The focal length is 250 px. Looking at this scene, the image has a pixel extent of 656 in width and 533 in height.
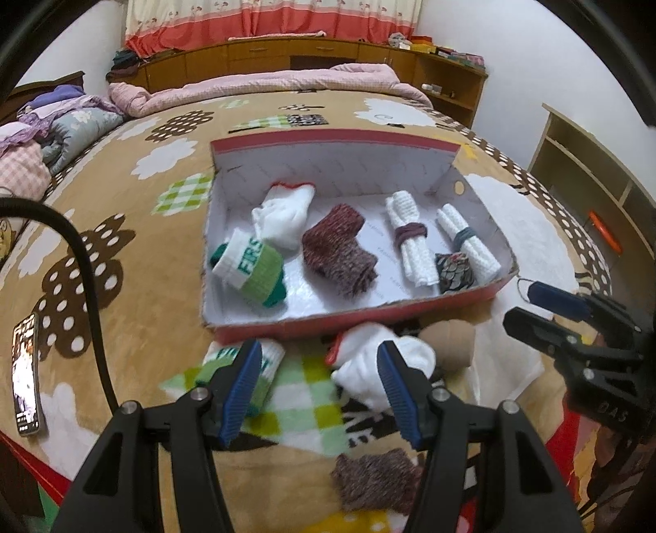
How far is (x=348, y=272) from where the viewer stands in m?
0.178

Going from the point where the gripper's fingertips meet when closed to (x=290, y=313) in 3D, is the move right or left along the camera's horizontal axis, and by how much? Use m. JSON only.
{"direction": "left", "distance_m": 0.022}

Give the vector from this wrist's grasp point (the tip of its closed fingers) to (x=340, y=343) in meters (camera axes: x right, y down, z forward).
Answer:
(0.016, 0.009, 0.039)

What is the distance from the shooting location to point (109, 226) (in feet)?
0.935

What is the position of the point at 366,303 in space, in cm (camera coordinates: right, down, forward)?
(4.2, 2.0, 21.3)

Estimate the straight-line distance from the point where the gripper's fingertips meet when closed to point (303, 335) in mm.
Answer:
53

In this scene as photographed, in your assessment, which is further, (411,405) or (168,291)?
(168,291)

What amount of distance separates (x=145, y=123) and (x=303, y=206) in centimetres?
92.7

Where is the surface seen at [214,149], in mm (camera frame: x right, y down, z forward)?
(-97, -122, 199)

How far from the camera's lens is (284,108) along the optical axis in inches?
23.63

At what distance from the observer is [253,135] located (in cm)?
19.8

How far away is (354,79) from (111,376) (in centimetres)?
116.7

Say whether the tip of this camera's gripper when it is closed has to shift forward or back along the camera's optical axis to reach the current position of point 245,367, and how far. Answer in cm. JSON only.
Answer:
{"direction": "back", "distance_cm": 3.6}

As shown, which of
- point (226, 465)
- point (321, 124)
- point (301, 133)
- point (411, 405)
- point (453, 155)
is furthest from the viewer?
point (321, 124)

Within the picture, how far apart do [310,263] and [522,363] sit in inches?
9.27

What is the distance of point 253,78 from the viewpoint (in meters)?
0.827

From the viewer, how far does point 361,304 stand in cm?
21.3

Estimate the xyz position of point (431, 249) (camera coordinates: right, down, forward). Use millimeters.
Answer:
(123, -33, 251)

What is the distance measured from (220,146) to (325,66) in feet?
7.538

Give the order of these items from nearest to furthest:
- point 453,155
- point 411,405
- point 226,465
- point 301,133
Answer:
point 411,405, point 226,465, point 301,133, point 453,155

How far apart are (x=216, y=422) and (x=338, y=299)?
15.9cm

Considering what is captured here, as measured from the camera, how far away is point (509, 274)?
183 mm

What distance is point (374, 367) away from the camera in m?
0.142

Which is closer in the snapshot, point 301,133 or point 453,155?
point 301,133

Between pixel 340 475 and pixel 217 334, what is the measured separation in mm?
121

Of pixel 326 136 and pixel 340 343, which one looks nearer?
pixel 340 343

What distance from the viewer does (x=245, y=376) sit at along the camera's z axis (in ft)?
0.304
